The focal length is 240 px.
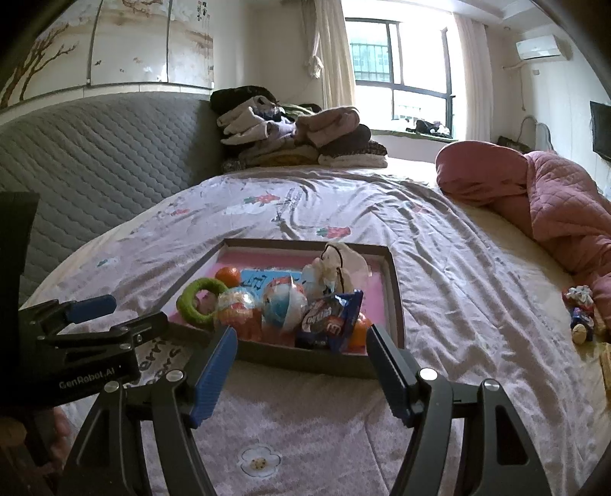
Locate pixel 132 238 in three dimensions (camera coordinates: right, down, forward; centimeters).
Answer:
(-46.8, -7.9, 51.5)

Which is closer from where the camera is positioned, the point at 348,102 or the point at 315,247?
the point at 315,247

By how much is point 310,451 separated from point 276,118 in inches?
62.46

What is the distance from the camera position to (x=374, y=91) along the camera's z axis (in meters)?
2.506

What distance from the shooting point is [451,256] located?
1.247 feet

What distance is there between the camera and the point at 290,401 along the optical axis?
187mm

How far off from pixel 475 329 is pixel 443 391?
0.755ft

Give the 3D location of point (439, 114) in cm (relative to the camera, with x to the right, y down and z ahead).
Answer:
(199.6, -223.3, 245.4)

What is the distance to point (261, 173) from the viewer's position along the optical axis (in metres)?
0.950

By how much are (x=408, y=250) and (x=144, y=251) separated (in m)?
0.568

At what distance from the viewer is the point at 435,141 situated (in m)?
2.203

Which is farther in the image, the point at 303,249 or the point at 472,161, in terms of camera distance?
the point at 472,161

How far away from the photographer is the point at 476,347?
202 millimetres

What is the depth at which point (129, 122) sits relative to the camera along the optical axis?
0.634 m

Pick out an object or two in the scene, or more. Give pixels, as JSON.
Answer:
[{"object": "loose snacks", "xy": [581, 313]}]

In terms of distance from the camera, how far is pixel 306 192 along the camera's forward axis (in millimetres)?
701

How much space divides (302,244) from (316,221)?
151 mm

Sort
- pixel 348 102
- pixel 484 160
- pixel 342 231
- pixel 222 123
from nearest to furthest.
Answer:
pixel 342 231, pixel 484 160, pixel 222 123, pixel 348 102
